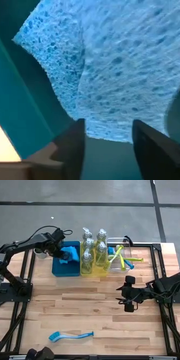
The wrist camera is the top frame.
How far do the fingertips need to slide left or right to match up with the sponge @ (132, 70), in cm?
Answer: Approximately 1.3 cm to the right.
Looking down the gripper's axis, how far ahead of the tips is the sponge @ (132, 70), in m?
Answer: Still 0.013 m.
